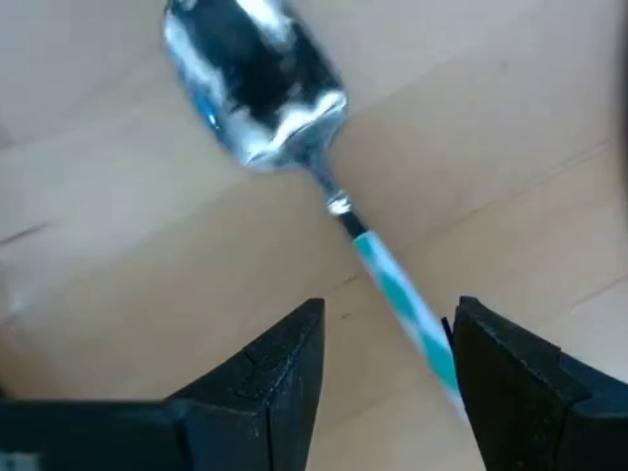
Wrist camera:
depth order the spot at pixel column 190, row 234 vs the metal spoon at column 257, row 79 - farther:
the spot at pixel column 190, row 234
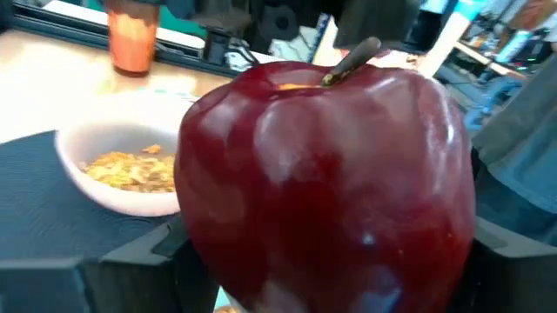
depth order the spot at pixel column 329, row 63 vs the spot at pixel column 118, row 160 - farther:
the spot at pixel column 329, row 63
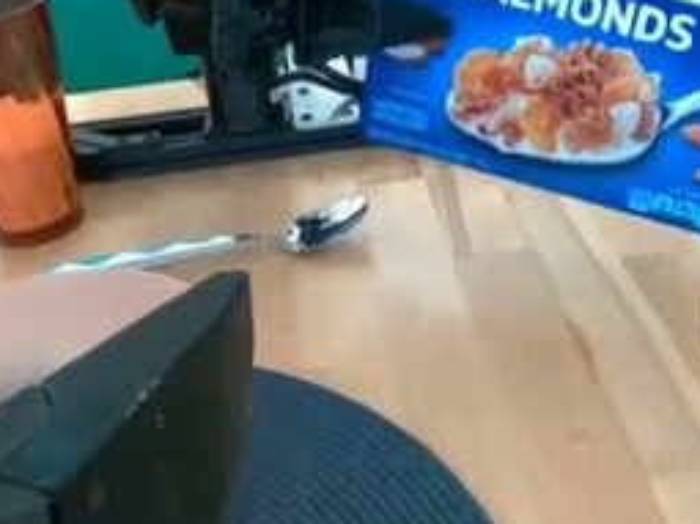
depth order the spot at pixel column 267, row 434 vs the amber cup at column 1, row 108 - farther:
the amber cup at column 1, row 108
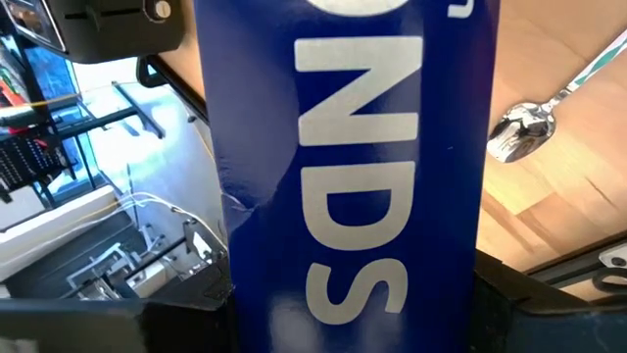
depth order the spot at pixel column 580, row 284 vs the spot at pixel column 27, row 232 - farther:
the spot at pixel column 27, row 232
